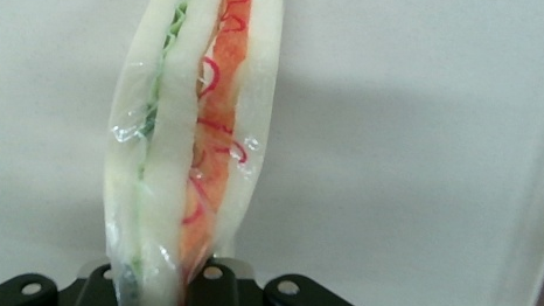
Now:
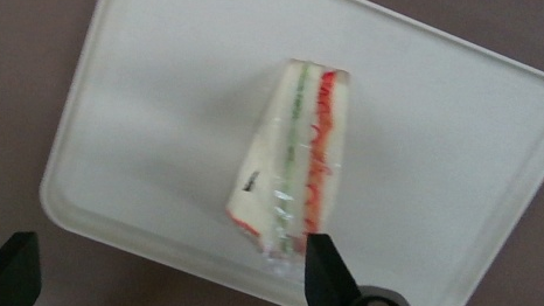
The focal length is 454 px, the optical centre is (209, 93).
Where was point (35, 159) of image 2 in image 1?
out of view
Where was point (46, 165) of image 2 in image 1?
out of view
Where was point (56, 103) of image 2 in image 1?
out of view
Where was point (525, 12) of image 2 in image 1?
out of view
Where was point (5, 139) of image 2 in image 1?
out of view
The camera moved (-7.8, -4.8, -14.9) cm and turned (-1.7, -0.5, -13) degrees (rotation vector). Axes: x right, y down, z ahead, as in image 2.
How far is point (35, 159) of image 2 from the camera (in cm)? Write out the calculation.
In image 1: out of view, so can't triangulate
Depth ≈ 38.4 cm
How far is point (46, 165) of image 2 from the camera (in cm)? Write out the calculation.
In image 1: out of view, so can't triangulate
Depth ≈ 38.5 cm
